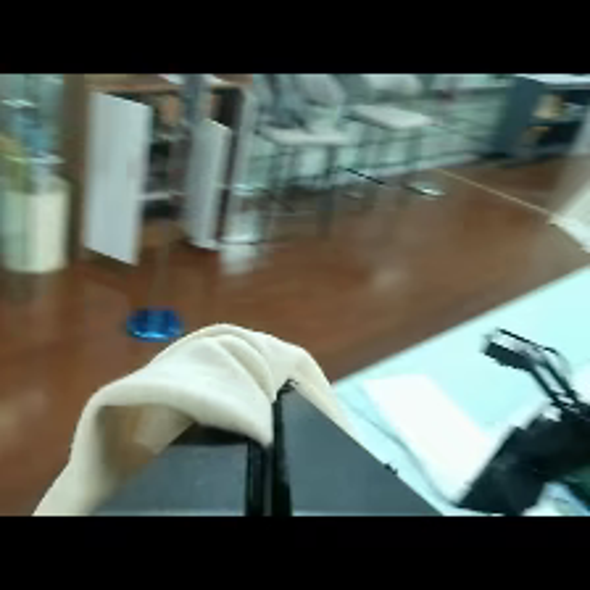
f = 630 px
What's the depth of the surface at <372, 396> in this frame, in cm?
=> 121.9 centimeters.
Estimate the camera's range to the surface at <401, 383>. (in cm)
=> 126.9 centimeters.
How far is the surface at <362, 409> from me, looking through this camera, in cm?
=> 118.6 centimeters.
Are the camera and the surface at <446, 425> separated by more than 51 centimeters? Write 1 for yes and 0 for no.
=> 1
Could you tell me how far apart the surface at <504, 372> and the surface at <446, 425> really are, in cm?
=> 26.2 centimeters.
